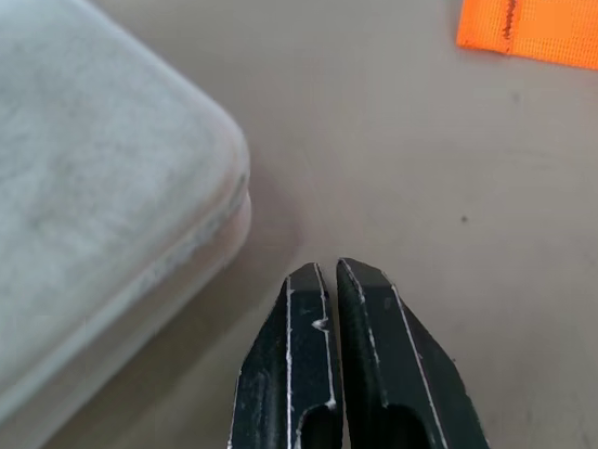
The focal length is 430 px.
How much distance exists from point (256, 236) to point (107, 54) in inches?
2.08

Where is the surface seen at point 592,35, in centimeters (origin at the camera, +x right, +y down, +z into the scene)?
(9.1, -5.9, 13.5)

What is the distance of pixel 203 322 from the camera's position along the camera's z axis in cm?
9.1

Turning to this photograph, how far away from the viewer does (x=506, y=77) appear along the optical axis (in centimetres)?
13.5

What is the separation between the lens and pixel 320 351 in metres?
0.065

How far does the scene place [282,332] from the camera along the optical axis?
0.228ft

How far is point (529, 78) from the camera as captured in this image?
0.444 ft

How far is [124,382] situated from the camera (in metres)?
0.087

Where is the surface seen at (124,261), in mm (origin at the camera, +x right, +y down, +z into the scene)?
(-31, 7, 74)

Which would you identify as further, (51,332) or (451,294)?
(451,294)

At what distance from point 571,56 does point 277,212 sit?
0.109 metres

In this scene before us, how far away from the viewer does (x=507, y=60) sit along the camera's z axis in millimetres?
138

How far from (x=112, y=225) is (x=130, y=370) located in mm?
33

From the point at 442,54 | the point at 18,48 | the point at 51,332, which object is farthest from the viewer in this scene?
the point at 442,54

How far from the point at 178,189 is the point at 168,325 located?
0.100 ft

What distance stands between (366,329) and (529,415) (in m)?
0.050

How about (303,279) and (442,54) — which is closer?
(303,279)

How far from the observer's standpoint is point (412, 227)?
111mm

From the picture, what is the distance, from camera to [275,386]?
6.2 cm

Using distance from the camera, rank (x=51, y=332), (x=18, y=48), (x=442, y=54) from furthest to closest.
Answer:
(x=442, y=54)
(x=18, y=48)
(x=51, y=332)

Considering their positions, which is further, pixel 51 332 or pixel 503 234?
pixel 503 234

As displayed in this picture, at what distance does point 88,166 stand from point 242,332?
4.6 cm

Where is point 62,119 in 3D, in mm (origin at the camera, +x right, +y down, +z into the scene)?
(-48, -21, 85)
